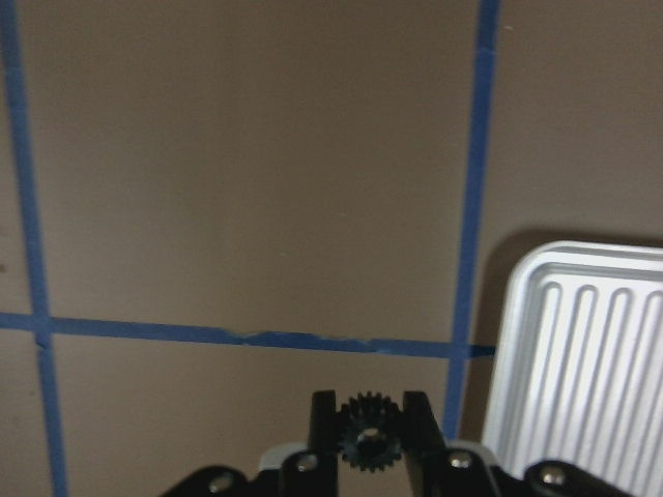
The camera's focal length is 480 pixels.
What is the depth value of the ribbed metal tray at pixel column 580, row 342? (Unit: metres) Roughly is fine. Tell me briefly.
It's roughly 0.28 m from the lens.
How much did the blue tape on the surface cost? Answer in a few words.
Can't tell from the photo.
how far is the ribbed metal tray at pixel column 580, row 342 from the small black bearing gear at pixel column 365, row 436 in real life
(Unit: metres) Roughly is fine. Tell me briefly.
I get 0.20 m.
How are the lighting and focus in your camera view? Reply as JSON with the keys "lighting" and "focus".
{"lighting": "dim", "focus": "slightly soft"}
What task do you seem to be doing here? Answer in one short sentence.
I seem to be handling a small dark toothed part over a taped surface, but the exact task isn't clear.
